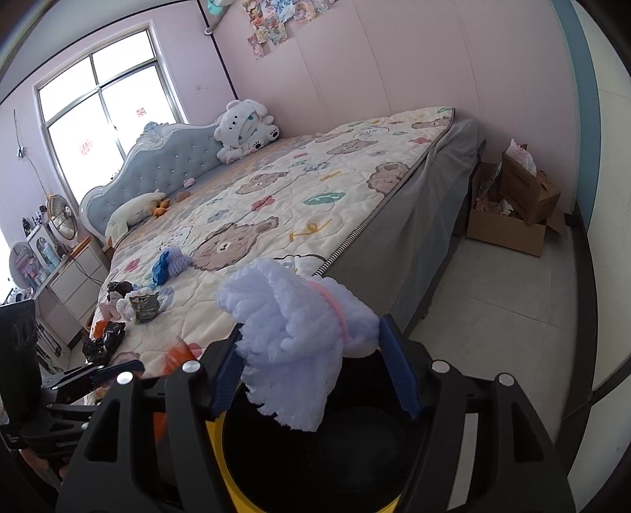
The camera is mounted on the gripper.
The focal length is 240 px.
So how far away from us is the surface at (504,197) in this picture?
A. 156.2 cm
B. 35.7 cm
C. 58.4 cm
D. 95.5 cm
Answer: D.
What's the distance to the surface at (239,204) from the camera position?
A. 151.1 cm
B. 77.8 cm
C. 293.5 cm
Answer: B.
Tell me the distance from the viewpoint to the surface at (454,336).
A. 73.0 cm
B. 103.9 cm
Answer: A.
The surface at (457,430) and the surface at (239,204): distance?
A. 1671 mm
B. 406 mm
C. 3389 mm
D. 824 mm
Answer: D.
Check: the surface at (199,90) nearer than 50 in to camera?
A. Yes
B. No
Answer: B.
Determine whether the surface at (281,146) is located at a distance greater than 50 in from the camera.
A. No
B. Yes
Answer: B.
